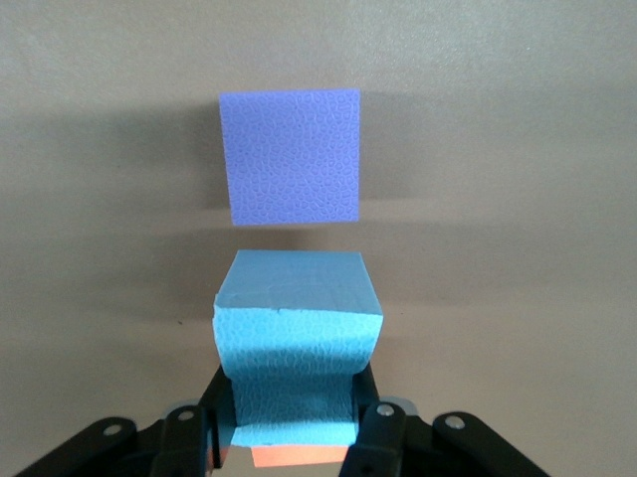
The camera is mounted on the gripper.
Judging from the image, how far is the spot at (x=106, y=114) from the spot at (x=164, y=85) (centimeters)? No need to be exact. Don't use digits.

Four centimetres

Give me the direct distance from the spot at (x=578, y=251) to the small light sky-blue matte cube at (x=295, y=359). Report lengths in centimeters. No need to be exact. Don't use digits.

Twenty-two centimetres

Tell me the distance from the viewpoint to the small light sky-blue matte cube at (x=295, y=359). Report lengths in centimeters. No need to be exact. Don't use digits.

Thirteen centimetres

Can you tell how far the spot at (x=164, y=85) is from the camera (centimeters)? No need to be exact. Don't use digits.

Twenty-one centimetres

Can you tell how far the spot at (x=535, y=84) is from the camera (centimeters)? No need to be exact. Don't use digits.

Twenty-two centimetres

I need to know which is nearer the camera, the spot at (x=106, y=114) or the spot at (x=578, y=251).

The spot at (x=106, y=114)

Roughly how far is the spot at (x=460, y=237) from the spot at (x=59, y=269) in the actual scene (centimeters)? No need to be exact. Don't use digits.

Twenty-seven centimetres

Tell me the distance between the camera and the spot at (x=460, y=237). Report lengths in centimeters. No need to be exact. Don't use digits.

Twenty-five centimetres

